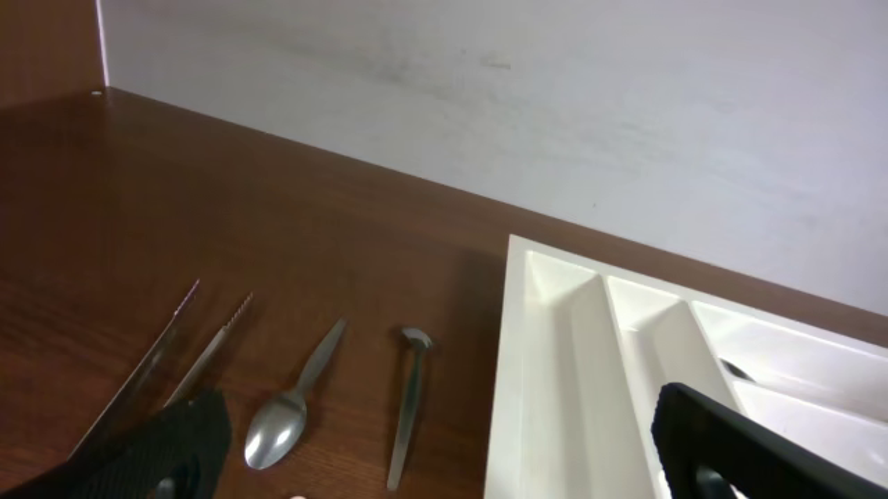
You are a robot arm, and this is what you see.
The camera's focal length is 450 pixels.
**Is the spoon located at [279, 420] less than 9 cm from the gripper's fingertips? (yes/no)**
no

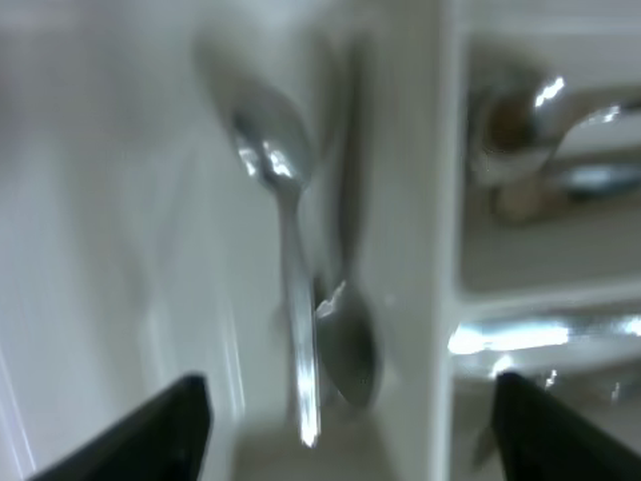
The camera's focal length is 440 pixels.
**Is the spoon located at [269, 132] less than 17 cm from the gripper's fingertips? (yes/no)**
yes

